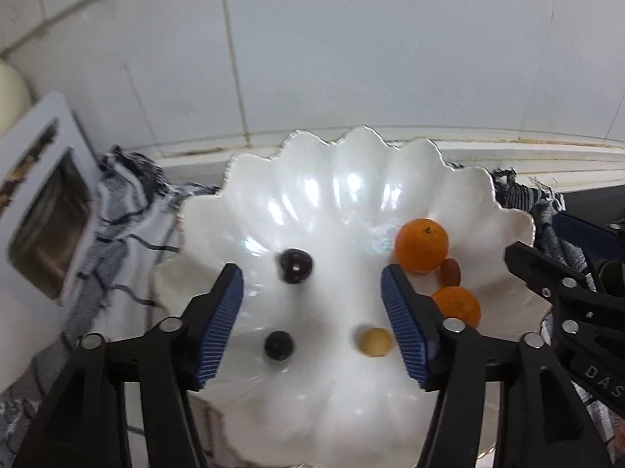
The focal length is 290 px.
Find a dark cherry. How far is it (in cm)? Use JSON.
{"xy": [295, 265], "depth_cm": 21.9}
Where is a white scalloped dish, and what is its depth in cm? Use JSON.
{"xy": [344, 176], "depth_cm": 27.7}
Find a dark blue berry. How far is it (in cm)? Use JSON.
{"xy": [279, 345], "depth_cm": 18.2}
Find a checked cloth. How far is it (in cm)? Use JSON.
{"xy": [127, 233], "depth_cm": 24.9}
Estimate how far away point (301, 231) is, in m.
0.257
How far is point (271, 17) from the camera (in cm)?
20.8
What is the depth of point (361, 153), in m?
0.276
